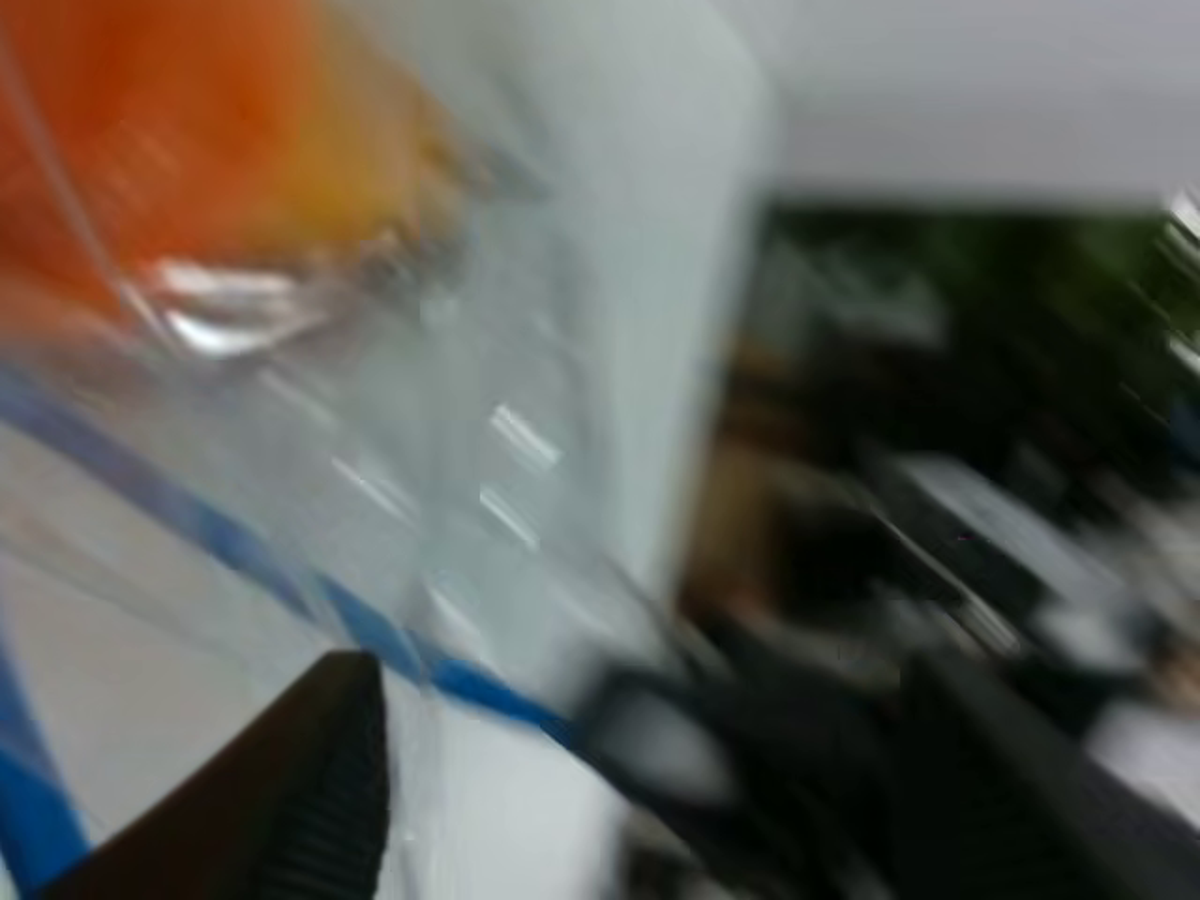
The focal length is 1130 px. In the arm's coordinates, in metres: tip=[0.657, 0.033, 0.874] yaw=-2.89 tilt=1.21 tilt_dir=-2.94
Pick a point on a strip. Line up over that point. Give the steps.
Strip: at (246, 548)
Spot straight below the gripper: left of the picture
Gap right in the picture ≈ 0.100 m
Gap up in the picture ≈ -0.057 m
Picture right, in the arm's axes = (cos(yaw), sin(yaw)) = (cos(-2.89), sin(-2.89)) = (-0.969, -0.249)
Picture up, in the arm's axes = (-sin(yaw), cos(yaw)) = (0.249, -0.969)
Move = gap right · picture right + gap up · picture up = 0.100 · (-0.969, -0.249) + (-0.057) · (0.249, -0.969) = (-0.111, 0.030) m
Goal = tip + move = (0.657, 0.033) + (-0.111, 0.030) = (0.546, 0.063) m
Distance to move = √((-0.111)² + 0.030²) = 0.115 m
Lined up to begin with (within 0.02 m)? 0.115 ≥ 0.02, so no
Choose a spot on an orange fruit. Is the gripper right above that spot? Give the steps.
Orange fruit: at (152, 132)
Spot straight below the gripper: left of the picture
Gap right in the picture ≈ 0.095 m
Gap up in the picture ≈ 0.042 m
Picture right, in the arm's axes = (cos(yaw), sin(yaw)) = (cos(-2.89), sin(-2.89)) = (-0.969, -0.249)
Picture up, in the arm's axes = (-sin(yaw), cos(yaw)) = (0.249, -0.969)
Move = gap right · picture right + gap up · picture up = 0.095 · (-0.969, -0.249) + 0.042 · (0.249, -0.969) = (-0.082, -0.064) m
Goal = tip + move = (0.657, 0.033) + (-0.082, -0.064) = (0.575, -0.031) m
Distance to move = √((-0.082)² + (-0.064)²) = 0.104 m
Lined up (within 0.02 m)? 0.104 ≥ 0.02, so no
